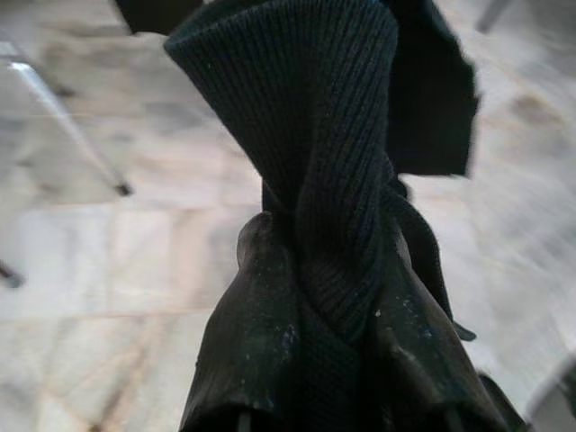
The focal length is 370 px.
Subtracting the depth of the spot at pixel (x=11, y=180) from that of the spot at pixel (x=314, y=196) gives -35.3 inches.
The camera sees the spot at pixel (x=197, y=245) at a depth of 33.5 inches.
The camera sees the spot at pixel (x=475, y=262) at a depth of 32.1 inches.
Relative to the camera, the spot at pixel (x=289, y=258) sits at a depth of 2.6 inches.
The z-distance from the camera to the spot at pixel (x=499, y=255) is 32.3 inches.
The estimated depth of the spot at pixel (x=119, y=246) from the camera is 33.8 inches.
